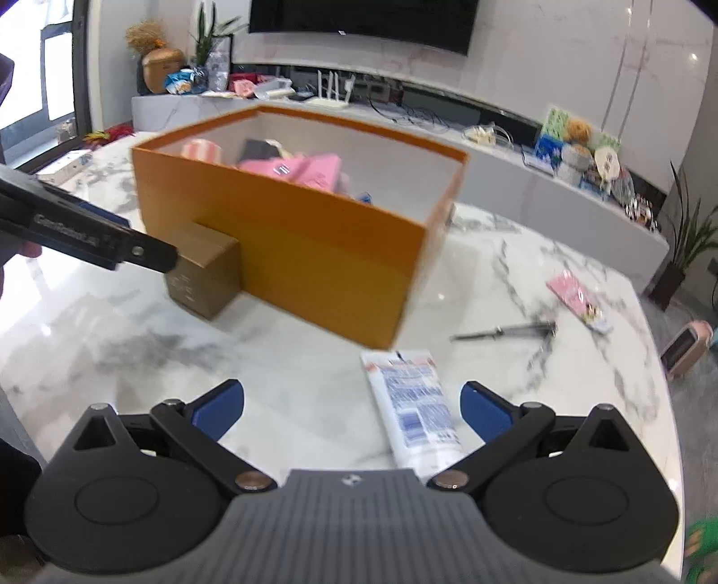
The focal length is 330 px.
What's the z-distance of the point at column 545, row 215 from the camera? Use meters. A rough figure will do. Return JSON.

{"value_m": 1.25}

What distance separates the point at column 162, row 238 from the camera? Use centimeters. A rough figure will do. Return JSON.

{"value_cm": 30}

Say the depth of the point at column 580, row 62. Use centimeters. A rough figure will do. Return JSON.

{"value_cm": 94}

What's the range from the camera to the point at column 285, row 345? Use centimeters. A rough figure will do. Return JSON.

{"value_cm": 26}

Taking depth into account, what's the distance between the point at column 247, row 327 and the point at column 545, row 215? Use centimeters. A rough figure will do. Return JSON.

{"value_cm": 140}

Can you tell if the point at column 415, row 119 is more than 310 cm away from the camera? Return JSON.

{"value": false}

